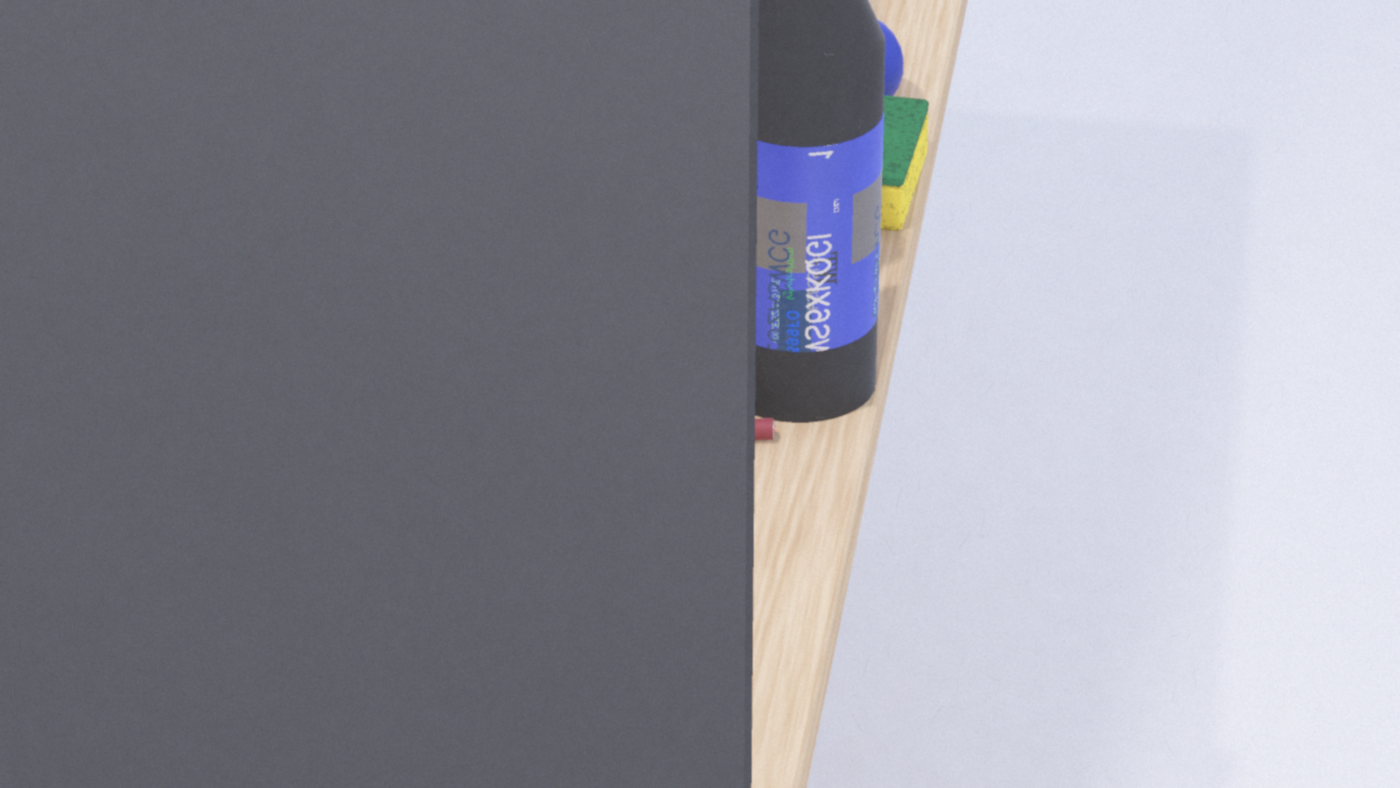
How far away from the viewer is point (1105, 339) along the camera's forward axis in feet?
10.181

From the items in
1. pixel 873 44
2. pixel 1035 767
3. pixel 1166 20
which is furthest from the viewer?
pixel 1166 20

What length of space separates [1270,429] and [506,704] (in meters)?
1.734

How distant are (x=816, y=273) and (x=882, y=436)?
1155 mm

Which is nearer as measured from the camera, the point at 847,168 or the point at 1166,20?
the point at 847,168

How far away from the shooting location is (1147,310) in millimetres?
3141

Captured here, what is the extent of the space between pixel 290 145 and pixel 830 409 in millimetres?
681

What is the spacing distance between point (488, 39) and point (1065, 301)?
1.988 meters

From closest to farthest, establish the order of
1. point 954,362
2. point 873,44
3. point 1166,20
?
point 873,44, point 954,362, point 1166,20

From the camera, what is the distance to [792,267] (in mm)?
1832

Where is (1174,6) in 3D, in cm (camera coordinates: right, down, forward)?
(43.7, -35.7, 360.5)

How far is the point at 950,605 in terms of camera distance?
2.793 meters

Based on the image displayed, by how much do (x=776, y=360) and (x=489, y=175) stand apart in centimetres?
64.7

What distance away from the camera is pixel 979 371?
3.062 meters

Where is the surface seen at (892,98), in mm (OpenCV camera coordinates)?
(103, -158, 2090)

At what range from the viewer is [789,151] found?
1.800 m

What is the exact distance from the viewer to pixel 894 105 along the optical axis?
6.835ft

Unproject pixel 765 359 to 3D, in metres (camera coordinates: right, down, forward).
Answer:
(0.031, -0.016, 1.863)

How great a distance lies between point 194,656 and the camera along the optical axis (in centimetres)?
134.2

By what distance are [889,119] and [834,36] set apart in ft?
0.966

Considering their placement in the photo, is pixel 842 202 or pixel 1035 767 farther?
pixel 1035 767

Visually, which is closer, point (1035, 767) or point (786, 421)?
point (786, 421)

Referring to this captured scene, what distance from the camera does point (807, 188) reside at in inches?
71.23
